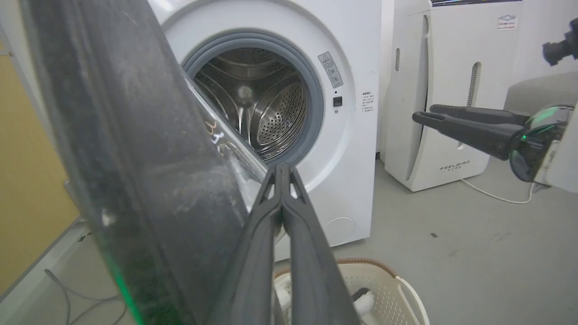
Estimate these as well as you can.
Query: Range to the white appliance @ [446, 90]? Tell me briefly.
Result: About 716 mm from the camera.
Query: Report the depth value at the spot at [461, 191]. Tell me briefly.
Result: 880 mm from the camera.
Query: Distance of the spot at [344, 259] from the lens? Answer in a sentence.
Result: I'd estimate 506 mm.
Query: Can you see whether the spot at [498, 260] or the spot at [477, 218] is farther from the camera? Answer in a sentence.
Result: I think the spot at [477, 218].
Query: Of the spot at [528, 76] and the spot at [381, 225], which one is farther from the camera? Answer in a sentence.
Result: My answer is the spot at [528, 76].
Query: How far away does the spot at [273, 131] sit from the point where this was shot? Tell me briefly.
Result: Approximately 897 mm.
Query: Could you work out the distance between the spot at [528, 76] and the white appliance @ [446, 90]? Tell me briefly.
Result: Estimated: 893 mm.
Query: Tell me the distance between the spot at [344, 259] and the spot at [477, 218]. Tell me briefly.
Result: Close to 589 mm.
